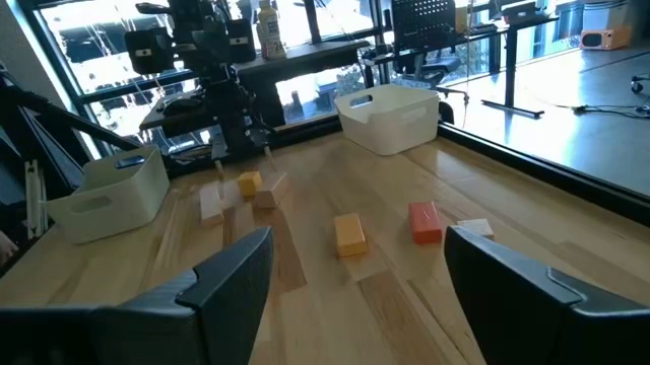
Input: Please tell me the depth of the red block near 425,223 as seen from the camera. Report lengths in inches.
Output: 14.2
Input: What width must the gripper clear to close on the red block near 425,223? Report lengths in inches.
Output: 1.1
